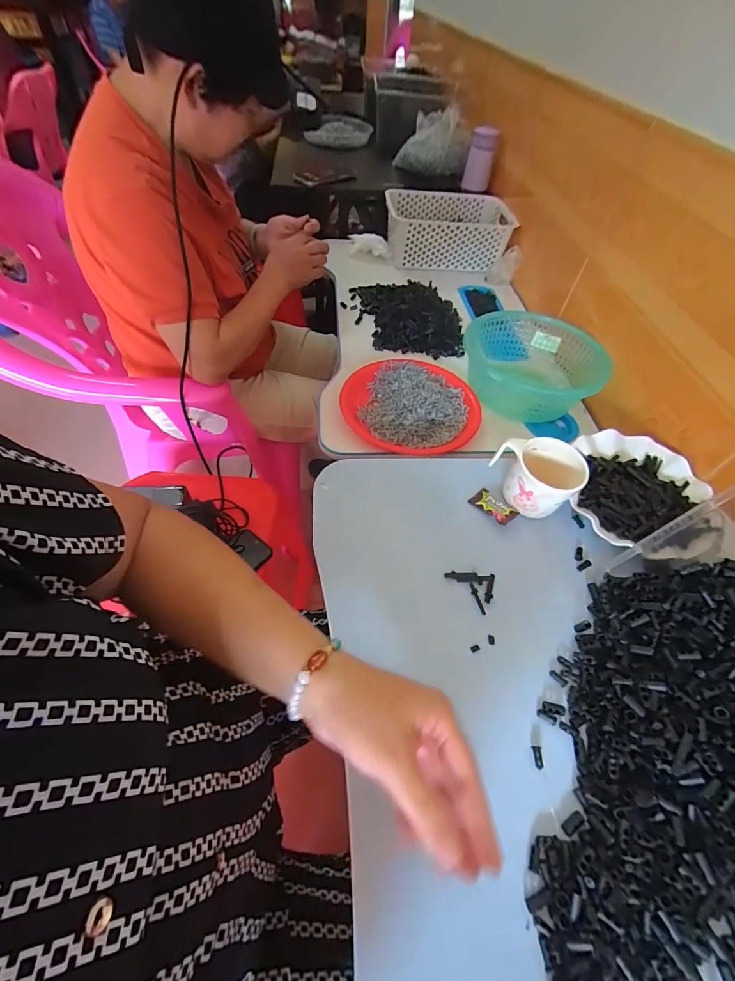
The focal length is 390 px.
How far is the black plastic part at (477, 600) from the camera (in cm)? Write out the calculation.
Edges: (471, 582), (483, 615)
Physical size ≈ 3.7 cm
Size in the image = √((483 − 471)² + (615 − 582)²) = 35 px
Distance from the camera = focal length × physical size / size in the image = 390 × 3.7 / 35 = 41.2 cm
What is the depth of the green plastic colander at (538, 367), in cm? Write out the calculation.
Edges: (467, 366), (612, 366)
Physical size ≈ 25.7 cm
Size in the image = 612 − 467 = 145 px
Distance from the camera = focal length × physical size / size in the image = 390 × 25.7 / 145 = 69.1 cm
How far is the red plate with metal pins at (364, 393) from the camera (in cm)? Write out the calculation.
Edges: (339, 408), (481, 409)
Physical size ≈ 23.9 cm
Size in the image = √((481 − 339)² + (409 − 408)²) = 142 px
Distance from the camera = focal length × physical size / size in the image = 390 × 23.9 / 142 = 65.6 cm
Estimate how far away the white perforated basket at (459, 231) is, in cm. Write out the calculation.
Edges: (388, 222), (518, 228)
Physical size ≈ 32.8 cm
Size in the image = √((518 − 388)² + (228 − 222)²) = 130 px
Distance from the camera = focal length × physical size / size in the image = 390 × 32.8 / 130 = 98.4 cm
